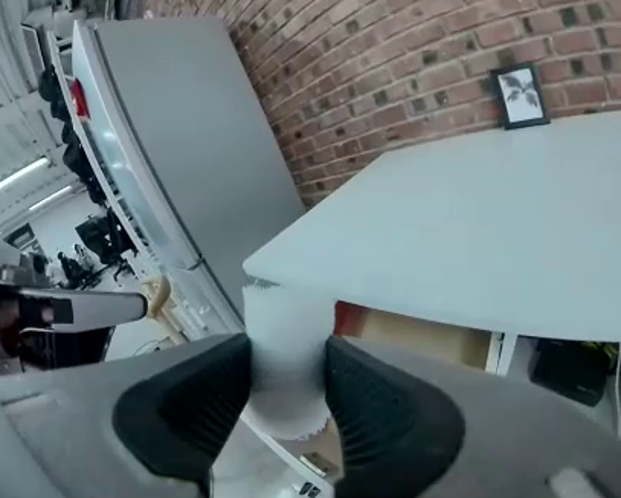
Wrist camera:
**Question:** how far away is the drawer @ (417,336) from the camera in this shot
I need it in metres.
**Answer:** ~0.380 metres

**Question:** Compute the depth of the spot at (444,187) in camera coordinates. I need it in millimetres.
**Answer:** ~322 millimetres

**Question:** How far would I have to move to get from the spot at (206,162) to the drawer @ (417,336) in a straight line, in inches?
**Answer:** ~28.1 inches

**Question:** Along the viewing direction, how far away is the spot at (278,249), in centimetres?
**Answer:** ~36.4 centimetres

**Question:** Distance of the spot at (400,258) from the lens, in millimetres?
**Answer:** ~229 millimetres

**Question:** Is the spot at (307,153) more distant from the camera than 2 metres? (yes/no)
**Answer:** No

